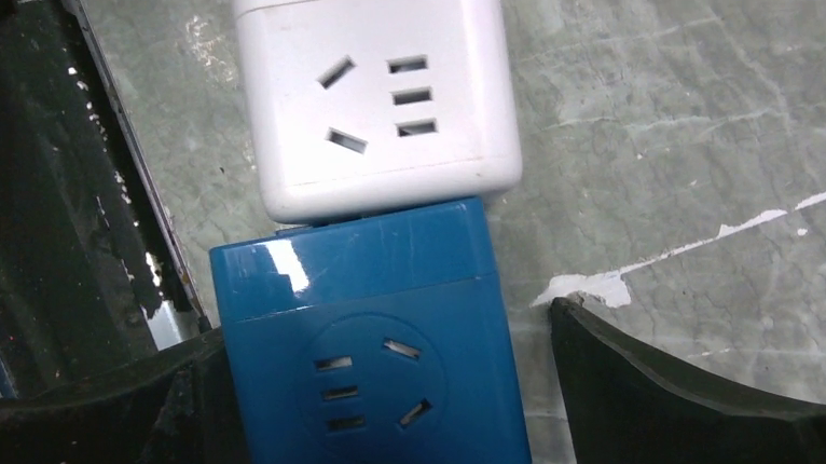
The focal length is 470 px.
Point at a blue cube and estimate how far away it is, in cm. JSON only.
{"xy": [362, 304], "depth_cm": 9.3}
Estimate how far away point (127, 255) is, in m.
0.15
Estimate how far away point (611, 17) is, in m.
0.15
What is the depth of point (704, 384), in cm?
8.0
